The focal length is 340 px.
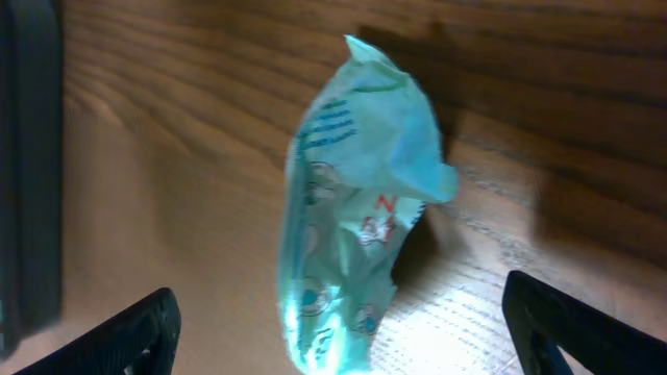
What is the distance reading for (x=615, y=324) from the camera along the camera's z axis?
0.209ft

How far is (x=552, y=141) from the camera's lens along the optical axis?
0.10 m

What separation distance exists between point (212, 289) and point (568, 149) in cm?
19.3

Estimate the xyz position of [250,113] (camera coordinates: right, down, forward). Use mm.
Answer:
(-40, -37, 169)

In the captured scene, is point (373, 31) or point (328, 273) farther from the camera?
point (373, 31)

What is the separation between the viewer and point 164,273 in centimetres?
23.1

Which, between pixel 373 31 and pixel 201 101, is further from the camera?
pixel 201 101

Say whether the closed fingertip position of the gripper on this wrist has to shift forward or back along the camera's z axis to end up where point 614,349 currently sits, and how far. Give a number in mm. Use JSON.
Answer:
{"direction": "back", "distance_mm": 36}

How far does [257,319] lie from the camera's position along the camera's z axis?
0.616ft

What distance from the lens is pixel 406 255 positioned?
13.5 cm

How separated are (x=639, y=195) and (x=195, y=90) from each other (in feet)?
0.65

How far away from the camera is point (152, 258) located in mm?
236

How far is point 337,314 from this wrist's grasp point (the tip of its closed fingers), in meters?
0.009

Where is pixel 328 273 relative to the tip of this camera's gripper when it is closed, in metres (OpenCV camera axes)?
(0.000, -0.009, 0.006)

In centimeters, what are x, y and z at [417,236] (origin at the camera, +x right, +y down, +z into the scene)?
(3.4, 2.0, 13.2)

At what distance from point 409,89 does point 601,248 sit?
0.250 ft

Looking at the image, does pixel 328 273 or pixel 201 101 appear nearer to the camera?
pixel 328 273

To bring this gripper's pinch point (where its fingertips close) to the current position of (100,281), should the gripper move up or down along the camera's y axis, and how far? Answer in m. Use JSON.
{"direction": "down", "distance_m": 0.046}

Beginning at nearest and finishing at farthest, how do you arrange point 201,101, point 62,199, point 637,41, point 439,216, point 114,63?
point 637,41, point 439,216, point 201,101, point 114,63, point 62,199

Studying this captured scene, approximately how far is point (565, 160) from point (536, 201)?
0.01 metres

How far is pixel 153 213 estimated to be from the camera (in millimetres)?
227

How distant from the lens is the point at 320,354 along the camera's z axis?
0.333 feet

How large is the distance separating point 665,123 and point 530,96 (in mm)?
33

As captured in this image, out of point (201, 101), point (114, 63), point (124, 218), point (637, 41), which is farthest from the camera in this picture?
point (124, 218)

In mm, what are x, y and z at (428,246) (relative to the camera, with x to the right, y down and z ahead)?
(38, 23, 130)

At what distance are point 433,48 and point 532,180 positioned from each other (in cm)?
5.7

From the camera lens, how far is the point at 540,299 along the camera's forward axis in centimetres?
7.6
